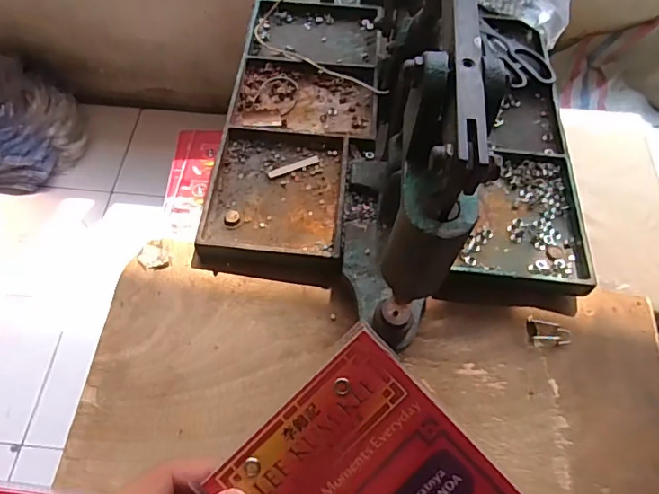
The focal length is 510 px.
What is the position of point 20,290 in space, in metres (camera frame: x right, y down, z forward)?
(-0.747, 0.105, 1.206)

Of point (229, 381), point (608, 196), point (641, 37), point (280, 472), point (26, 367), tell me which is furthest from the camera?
point (641, 37)

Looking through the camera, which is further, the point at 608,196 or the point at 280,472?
the point at 608,196

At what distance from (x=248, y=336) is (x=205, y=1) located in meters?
1.12

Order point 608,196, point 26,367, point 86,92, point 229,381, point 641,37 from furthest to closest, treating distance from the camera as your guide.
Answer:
point 86,92
point 641,37
point 26,367
point 608,196
point 229,381

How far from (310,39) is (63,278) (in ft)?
3.03

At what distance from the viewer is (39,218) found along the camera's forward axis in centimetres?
135.0

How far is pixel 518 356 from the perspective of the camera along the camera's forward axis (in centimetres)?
45.7

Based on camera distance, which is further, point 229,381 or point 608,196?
point 608,196

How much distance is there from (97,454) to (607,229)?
701 mm

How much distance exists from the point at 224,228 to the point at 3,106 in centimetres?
134.8

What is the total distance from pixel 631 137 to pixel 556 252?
455 mm

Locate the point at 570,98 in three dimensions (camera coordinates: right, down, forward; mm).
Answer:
(566, -352, 1229)

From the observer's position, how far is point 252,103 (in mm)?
565

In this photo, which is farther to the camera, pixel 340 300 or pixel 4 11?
pixel 4 11

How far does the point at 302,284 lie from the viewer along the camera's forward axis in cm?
47.7

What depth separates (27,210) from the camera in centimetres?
135.8

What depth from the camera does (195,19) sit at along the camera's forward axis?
1316 millimetres

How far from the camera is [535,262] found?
0.48m

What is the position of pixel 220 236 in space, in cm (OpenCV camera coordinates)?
(-10.2, -1.0, 47.6)

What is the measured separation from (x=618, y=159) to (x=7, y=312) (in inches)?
50.94

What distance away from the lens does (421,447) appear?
254mm

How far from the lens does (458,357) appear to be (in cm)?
45.4
